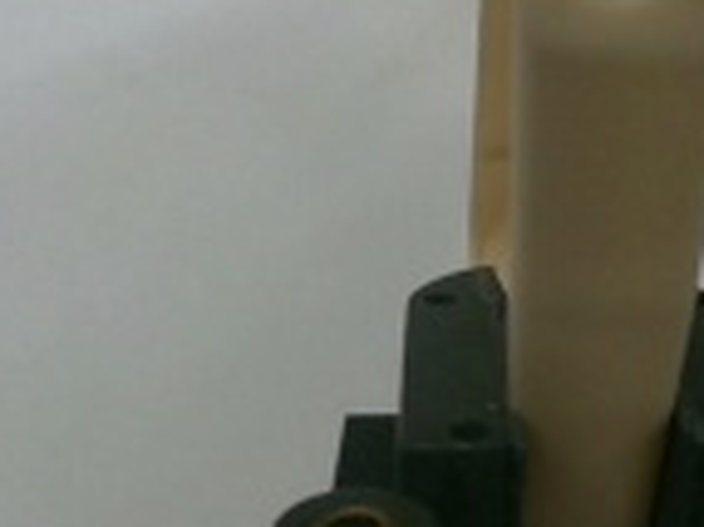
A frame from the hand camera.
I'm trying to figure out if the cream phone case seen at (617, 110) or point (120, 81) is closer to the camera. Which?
cream phone case seen at (617, 110)
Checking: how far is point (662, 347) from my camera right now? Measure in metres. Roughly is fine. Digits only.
0.08
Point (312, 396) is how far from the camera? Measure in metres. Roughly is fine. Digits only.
0.21
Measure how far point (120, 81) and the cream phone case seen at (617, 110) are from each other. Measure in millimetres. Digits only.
233
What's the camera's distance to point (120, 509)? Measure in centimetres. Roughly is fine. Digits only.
20
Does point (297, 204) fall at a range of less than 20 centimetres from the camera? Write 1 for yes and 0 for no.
0
